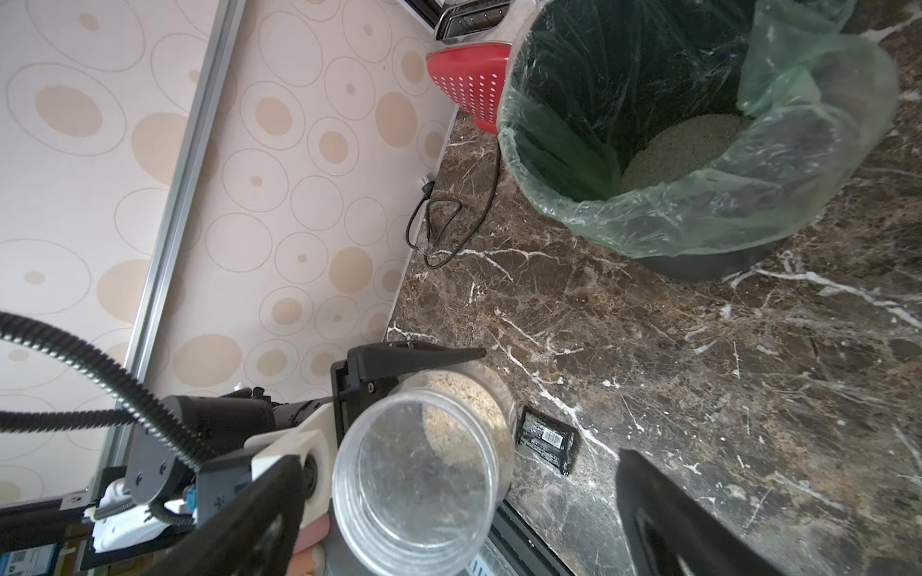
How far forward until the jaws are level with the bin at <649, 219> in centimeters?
roughly 11.2 centimetres

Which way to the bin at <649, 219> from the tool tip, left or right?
right

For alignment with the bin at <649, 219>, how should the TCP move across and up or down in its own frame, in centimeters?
10.3 centimetres to the right / 3.9 centimetres up

